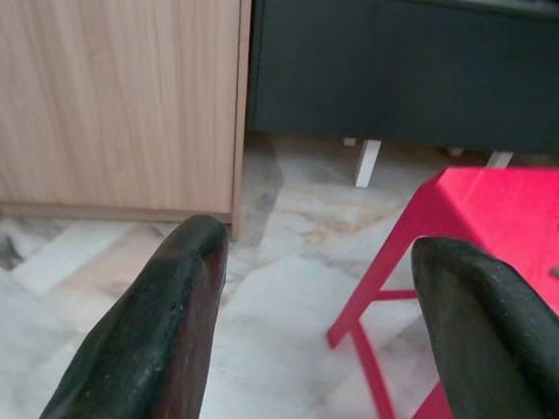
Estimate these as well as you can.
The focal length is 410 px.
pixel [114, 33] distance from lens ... 0.69 m.
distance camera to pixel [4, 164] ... 0.85 m.
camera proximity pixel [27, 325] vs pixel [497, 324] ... Pixel [497, 324].
